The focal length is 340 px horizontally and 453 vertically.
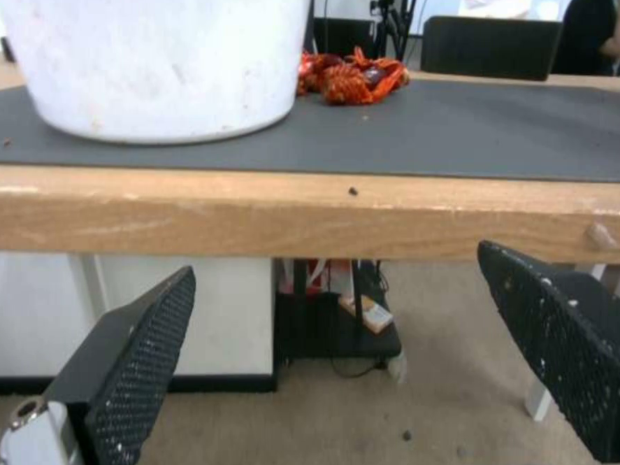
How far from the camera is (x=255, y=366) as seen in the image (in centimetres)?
103.1

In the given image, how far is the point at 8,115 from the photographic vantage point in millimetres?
233

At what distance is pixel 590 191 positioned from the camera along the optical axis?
177 mm

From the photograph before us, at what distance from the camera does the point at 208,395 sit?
1055 millimetres

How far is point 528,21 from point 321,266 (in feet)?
2.360

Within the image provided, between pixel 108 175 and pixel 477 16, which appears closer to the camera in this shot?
pixel 108 175

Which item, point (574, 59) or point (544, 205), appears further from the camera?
point (574, 59)

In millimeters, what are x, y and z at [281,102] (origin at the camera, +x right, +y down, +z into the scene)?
(-20, -68, 238)

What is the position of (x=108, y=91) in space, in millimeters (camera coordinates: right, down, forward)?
(-106, -56, 178)

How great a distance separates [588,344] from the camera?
0.075 m

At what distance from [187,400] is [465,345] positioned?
0.981m

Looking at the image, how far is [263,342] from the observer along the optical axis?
0.999 meters

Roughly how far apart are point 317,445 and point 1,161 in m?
0.926

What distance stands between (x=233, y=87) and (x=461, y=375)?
3.904ft

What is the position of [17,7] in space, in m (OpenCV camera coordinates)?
(-0.147, -0.085, 0.169)

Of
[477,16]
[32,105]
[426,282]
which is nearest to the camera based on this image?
[32,105]

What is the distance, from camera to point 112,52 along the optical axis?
0.169m

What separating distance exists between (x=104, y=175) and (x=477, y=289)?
5.390 feet

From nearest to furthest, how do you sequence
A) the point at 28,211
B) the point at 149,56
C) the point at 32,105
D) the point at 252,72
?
1. the point at 28,211
2. the point at 149,56
3. the point at 252,72
4. the point at 32,105

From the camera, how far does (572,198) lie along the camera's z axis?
0.169 meters

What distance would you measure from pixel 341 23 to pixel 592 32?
1549 mm

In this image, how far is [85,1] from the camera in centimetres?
15.9

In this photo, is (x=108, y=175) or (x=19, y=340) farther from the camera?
(x=19, y=340)
